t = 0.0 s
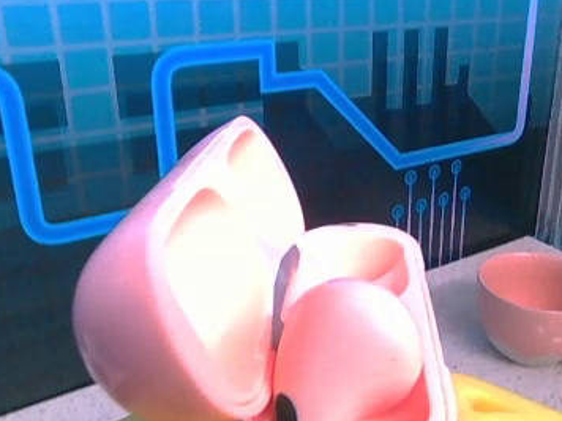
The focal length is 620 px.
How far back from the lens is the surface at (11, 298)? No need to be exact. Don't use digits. twenty-one inches
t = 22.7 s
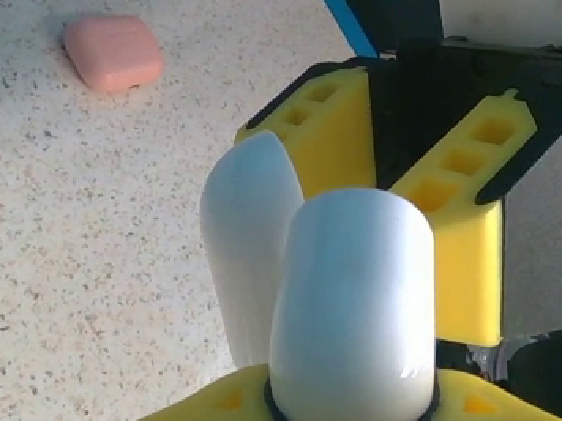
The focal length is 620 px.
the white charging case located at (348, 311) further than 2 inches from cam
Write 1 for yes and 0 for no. 1
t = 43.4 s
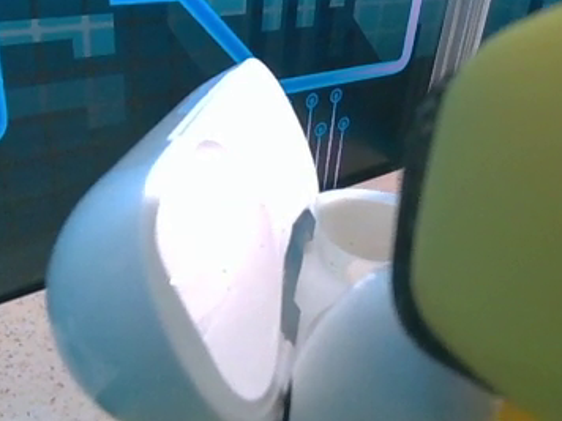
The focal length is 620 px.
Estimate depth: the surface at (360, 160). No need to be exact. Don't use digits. thirty-one inches
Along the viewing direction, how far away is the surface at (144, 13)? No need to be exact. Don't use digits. twenty inches
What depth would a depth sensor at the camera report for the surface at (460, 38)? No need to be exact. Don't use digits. thirty inches
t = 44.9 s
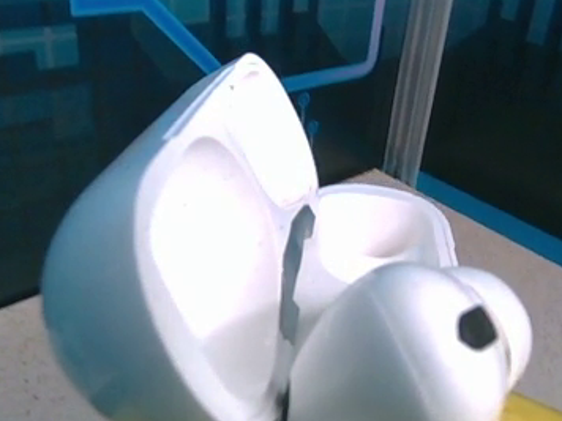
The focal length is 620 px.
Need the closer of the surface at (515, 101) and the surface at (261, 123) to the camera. the surface at (261, 123)
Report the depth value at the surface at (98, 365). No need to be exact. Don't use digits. two inches
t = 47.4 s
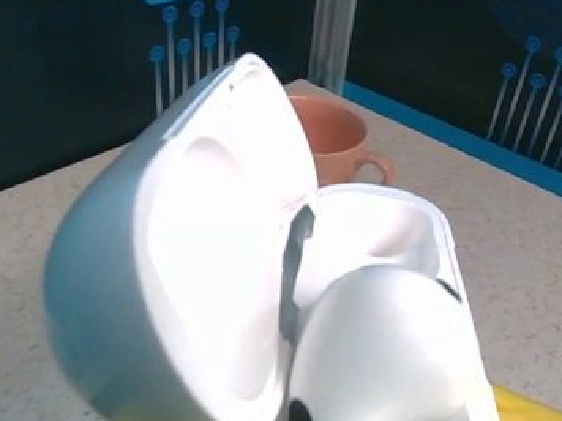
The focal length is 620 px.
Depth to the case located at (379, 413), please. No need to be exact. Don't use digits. two inches
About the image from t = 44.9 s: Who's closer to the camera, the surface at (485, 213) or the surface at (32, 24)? the surface at (32, 24)
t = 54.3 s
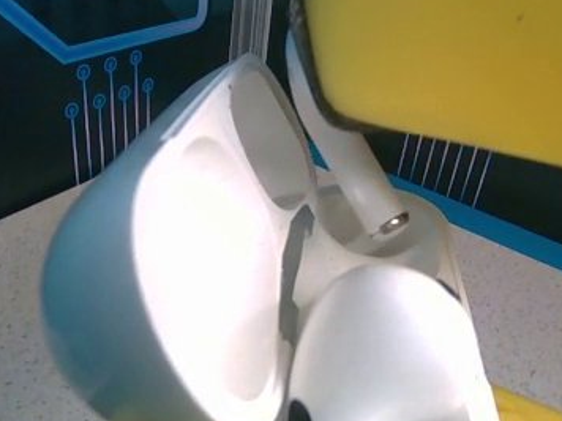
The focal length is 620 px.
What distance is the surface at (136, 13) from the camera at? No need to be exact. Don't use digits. twenty-eight inches
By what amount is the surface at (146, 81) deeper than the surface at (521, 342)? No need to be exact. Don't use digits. seven inches
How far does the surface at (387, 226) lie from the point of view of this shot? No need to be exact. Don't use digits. three inches
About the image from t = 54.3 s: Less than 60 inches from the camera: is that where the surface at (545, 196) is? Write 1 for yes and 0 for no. 1
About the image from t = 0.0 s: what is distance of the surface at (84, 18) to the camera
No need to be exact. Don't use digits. nineteen inches
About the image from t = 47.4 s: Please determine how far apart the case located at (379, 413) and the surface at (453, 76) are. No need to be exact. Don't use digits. thirty inches
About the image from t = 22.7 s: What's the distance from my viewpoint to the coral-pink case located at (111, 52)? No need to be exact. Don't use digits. fourteen inches
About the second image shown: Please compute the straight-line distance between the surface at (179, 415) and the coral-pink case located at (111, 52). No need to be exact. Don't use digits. twelve inches
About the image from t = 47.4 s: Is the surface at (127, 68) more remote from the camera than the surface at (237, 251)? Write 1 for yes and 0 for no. 1
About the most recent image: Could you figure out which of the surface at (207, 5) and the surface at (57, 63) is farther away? the surface at (207, 5)
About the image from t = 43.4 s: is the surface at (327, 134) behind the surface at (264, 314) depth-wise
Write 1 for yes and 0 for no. 1
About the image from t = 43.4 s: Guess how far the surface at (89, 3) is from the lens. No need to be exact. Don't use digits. nineteen inches
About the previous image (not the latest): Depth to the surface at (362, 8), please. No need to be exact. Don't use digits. thirty-two inches
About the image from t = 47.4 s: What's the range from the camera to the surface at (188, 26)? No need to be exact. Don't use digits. twenty-six inches
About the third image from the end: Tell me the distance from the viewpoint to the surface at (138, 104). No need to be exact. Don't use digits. twenty-three inches
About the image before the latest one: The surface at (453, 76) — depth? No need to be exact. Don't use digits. thirty inches
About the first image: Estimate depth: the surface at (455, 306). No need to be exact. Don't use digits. twenty-seven inches
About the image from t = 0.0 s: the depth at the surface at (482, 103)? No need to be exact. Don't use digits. twenty-nine inches
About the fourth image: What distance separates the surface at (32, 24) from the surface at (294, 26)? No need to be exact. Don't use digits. eleven inches
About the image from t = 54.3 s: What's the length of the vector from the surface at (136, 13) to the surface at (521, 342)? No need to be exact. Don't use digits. twenty-one inches
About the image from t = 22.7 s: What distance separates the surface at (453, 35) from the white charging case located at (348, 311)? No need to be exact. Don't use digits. six inches
